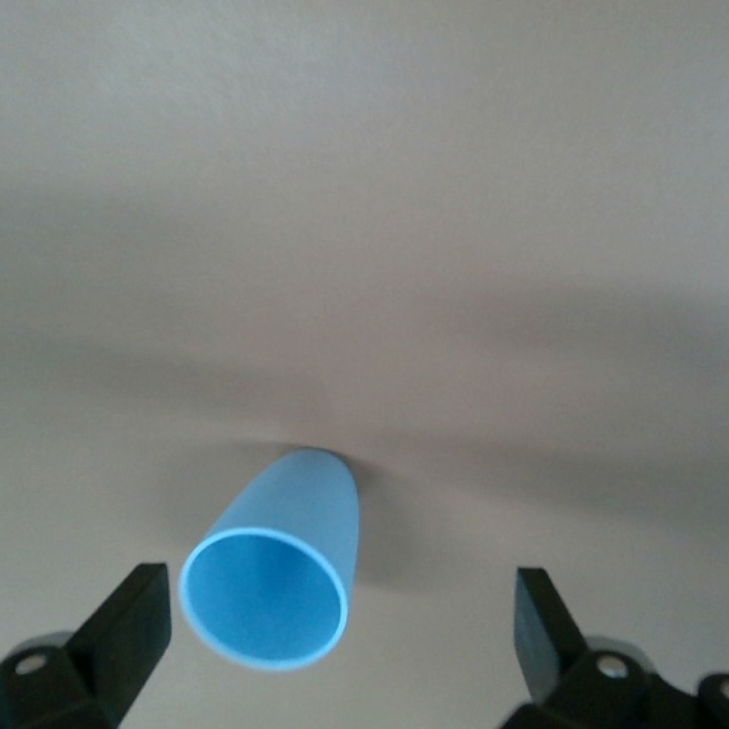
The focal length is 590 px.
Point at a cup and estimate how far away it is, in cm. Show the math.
Position in the image: (275, 564)
Edges: (220, 653), (355, 482)
Span in pixels = sqrt((355 - 220)**2 + (653 - 482)**2) = 218 px
True span ~ 11.1 cm
Depth = focal length * true span / span in pixels = 590 * 11.1 / 218 = 30.0 cm
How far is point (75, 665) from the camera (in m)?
0.111
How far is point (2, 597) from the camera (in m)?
0.417
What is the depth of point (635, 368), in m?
0.319
